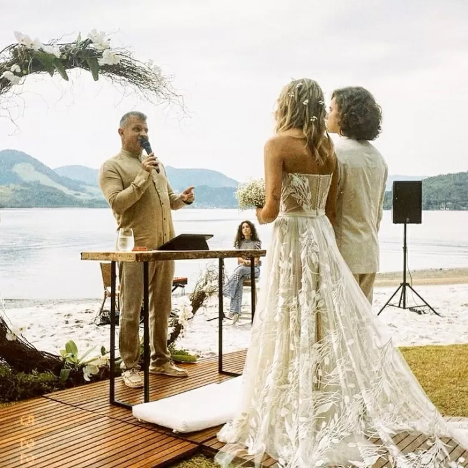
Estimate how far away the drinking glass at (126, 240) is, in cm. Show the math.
Opposite edges: (125, 227), (125, 251)
Actual size ≈ 12.3 cm
Size in the image = 251 - 227 = 24 px
Focal length ≈ 590 px
Distance = focal length · actual size / size in the image = 590 · 12.3 / 24 = 302.4 cm
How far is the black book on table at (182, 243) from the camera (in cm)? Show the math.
Opposite edges: (158, 247), (208, 247)
Actual size ≈ 26.8 cm
Size in the image = 208 - 158 = 50 px
Distance = focal length · actual size / size in the image = 590 · 26.8 / 50 = 316.2 cm
